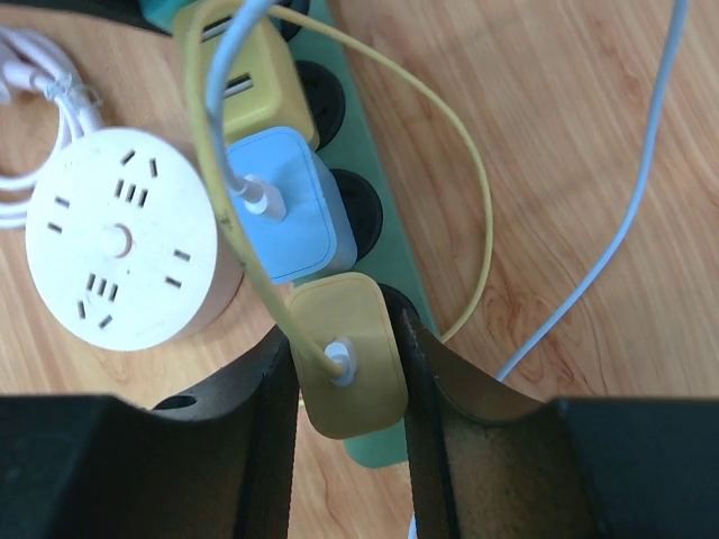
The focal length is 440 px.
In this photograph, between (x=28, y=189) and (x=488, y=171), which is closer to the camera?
(x=488, y=171)

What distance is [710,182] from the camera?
170 millimetres

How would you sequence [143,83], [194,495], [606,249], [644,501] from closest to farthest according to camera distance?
1. [644,501]
2. [194,495]
3. [606,249]
4. [143,83]

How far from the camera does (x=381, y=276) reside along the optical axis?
6.24 inches

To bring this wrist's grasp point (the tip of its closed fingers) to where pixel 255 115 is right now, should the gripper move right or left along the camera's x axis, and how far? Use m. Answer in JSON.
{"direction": "left", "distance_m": 0.026}

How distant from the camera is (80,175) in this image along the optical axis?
194mm

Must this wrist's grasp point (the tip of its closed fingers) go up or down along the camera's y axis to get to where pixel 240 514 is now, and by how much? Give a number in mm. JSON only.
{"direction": "down", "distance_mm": 20}

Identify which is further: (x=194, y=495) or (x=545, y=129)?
(x=545, y=129)

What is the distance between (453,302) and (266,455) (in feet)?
0.417

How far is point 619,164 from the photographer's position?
0.579 ft

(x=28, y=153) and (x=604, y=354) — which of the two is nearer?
(x=604, y=354)

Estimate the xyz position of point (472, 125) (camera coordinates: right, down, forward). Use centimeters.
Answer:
(5.1, -6.1, 18.7)

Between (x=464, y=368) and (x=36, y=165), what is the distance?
0.252 meters

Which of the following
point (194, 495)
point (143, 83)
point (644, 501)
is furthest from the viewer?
point (143, 83)

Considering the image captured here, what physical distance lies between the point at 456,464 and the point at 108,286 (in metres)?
0.182

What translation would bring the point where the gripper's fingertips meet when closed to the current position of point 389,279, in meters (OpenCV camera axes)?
(0.014, -0.016, 0.009)

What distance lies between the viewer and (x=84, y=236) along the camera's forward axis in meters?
0.195

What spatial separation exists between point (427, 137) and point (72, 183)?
16.1cm

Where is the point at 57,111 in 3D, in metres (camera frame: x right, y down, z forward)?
(-0.157, -0.083, 0.228)

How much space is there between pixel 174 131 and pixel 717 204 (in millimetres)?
241

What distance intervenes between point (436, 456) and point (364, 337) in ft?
0.122

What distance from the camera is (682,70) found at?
0.170 m

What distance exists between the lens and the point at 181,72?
212mm

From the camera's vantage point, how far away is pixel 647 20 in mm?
171

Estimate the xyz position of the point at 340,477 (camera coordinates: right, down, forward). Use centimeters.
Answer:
(-0.7, 10.2, 20.9)

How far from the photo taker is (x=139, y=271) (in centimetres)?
19.1

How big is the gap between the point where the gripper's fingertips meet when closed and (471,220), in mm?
77
